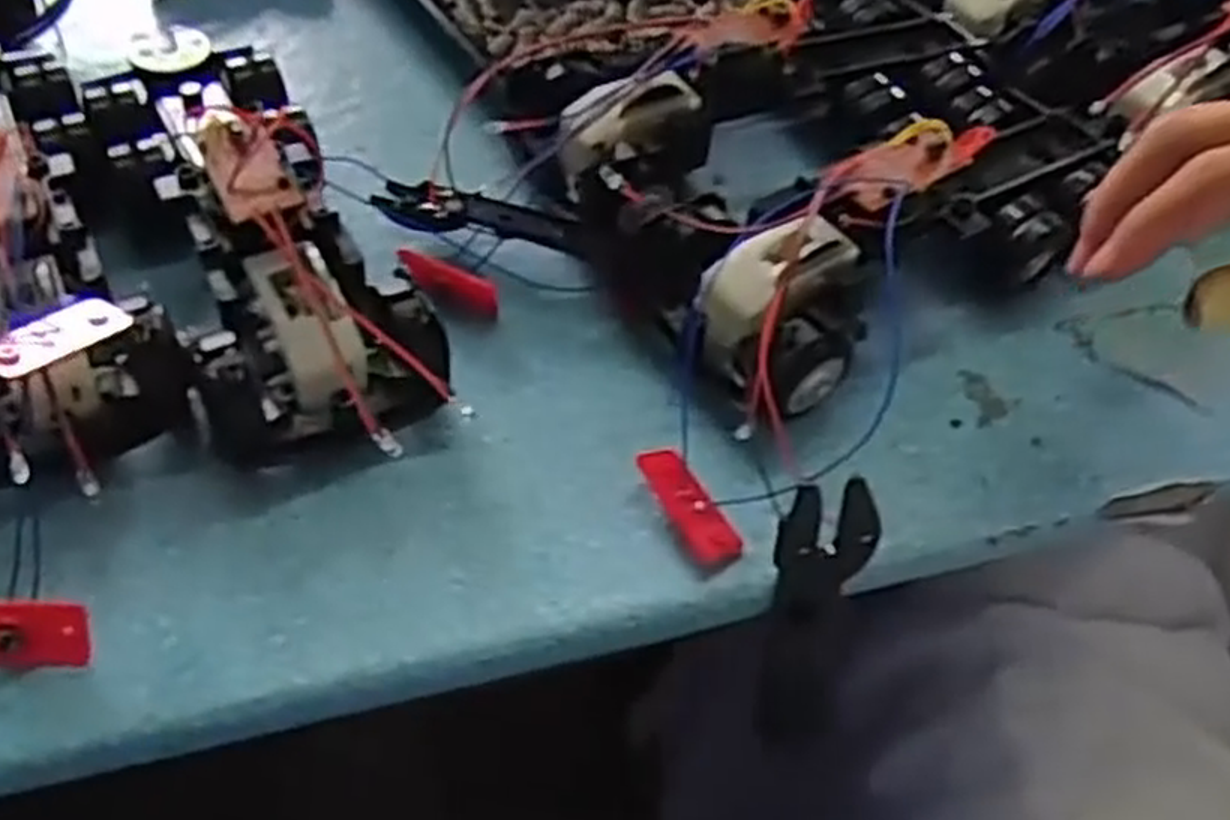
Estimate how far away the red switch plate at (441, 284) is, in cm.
38.3
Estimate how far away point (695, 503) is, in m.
0.327
